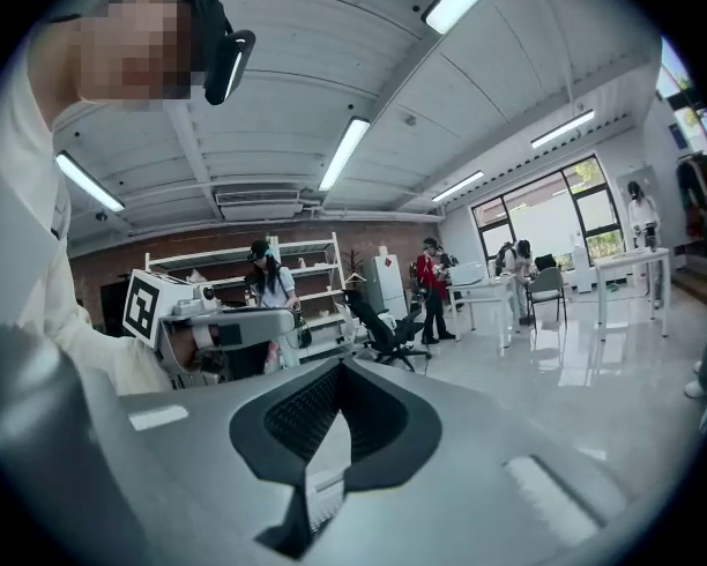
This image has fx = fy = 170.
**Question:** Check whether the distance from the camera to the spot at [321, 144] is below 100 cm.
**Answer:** no

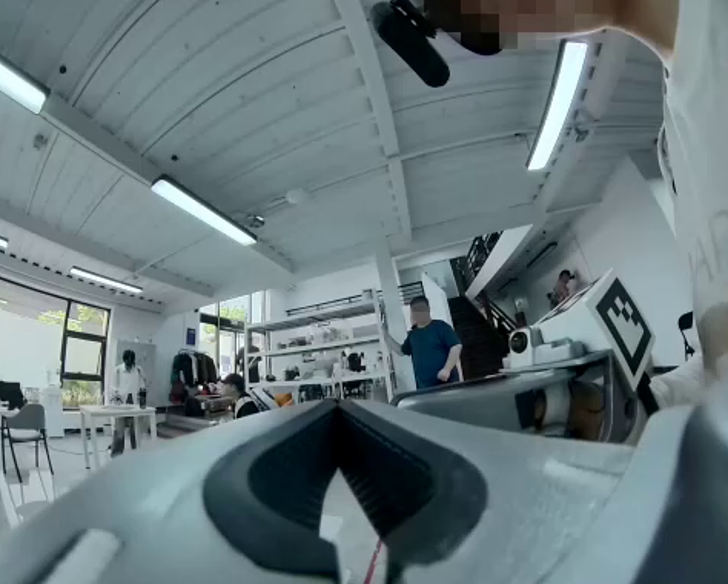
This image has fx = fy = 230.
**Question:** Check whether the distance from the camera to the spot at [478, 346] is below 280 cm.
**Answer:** no

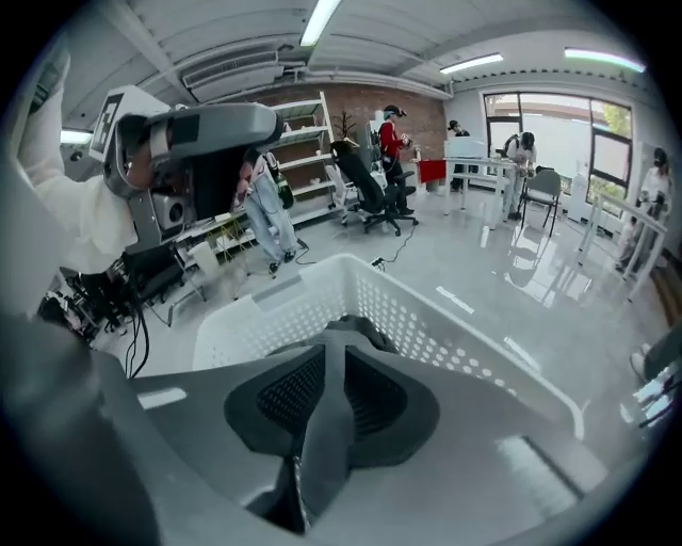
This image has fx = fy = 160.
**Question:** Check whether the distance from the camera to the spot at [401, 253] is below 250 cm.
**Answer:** yes

